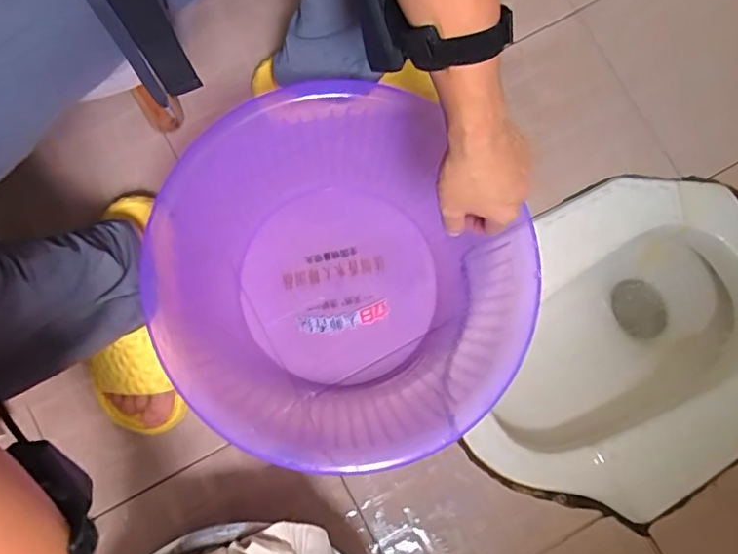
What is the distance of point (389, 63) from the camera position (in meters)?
0.437

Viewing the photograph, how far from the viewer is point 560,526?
687 mm

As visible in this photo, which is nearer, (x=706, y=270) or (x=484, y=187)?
(x=484, y=187)

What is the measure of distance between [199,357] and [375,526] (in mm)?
305

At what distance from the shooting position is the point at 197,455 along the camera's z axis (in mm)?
691

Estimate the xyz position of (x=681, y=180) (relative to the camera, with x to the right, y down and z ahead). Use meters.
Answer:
(0.429, -0.132, 0.764)

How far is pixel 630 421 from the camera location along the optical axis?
769 millimetres

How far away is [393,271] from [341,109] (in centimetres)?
22.7

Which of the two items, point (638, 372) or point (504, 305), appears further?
point (638, 372)

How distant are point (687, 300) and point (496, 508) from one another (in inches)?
17.94

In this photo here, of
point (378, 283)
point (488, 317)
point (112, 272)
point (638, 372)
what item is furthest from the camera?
point (638, 372)

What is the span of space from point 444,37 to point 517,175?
0.150 meters

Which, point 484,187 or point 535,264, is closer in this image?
point 484,187

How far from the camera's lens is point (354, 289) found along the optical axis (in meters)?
0.714

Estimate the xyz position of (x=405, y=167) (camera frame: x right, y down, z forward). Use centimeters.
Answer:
(4.8, -14.8, 73.2)

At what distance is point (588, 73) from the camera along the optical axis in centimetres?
77.5

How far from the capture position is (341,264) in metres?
0.718

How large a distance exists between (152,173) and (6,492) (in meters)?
0.505

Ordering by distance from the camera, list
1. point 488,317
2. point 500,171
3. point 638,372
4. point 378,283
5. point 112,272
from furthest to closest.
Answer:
1. point 638,372
2. point 378,283
3. point 488,317
4. point 112,272
5. point 500,171

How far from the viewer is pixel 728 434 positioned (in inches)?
27.41

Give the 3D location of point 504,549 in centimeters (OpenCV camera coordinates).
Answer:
(16.7, 33.8, 68.1)

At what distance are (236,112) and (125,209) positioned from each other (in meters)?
0.199

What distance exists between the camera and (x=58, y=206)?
0.682 m
